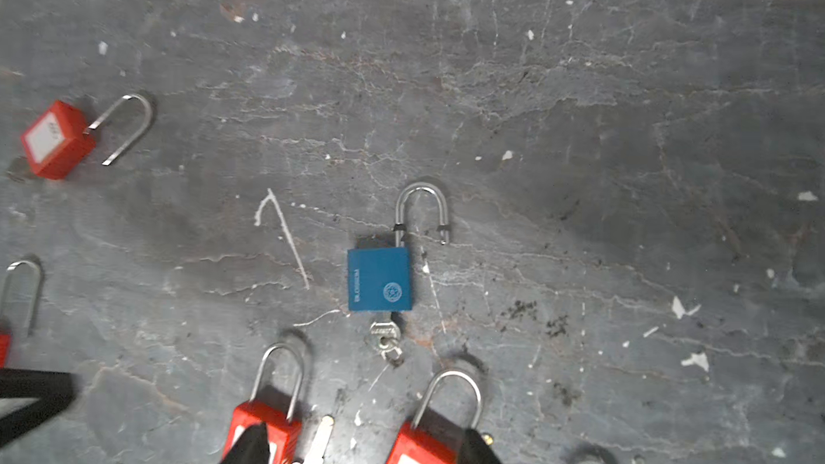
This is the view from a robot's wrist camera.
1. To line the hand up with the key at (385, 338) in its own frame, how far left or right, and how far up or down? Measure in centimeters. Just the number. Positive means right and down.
(+1.6, +7.8)
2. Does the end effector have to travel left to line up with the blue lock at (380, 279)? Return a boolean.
false
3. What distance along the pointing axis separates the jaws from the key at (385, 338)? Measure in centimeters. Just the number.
11.8
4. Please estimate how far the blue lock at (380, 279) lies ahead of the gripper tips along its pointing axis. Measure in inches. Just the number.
5.0
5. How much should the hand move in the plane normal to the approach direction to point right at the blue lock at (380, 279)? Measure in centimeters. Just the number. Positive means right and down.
(+1.3, +4.4)
